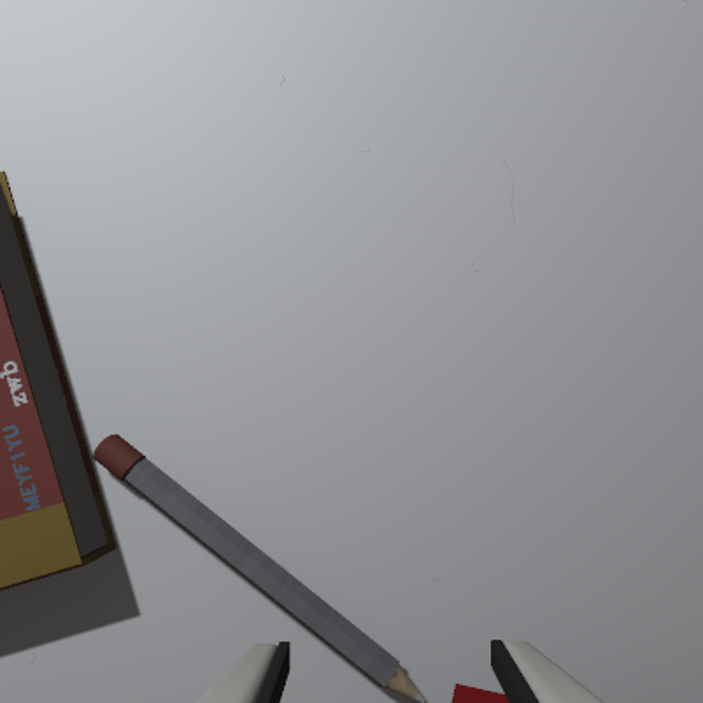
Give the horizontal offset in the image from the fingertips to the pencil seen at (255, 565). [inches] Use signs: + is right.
-1.6
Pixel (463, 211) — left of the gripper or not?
No.
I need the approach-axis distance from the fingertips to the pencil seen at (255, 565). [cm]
5.1
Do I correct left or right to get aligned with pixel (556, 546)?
right
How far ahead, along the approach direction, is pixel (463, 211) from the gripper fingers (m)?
0.060
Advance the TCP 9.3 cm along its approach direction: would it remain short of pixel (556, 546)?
No.
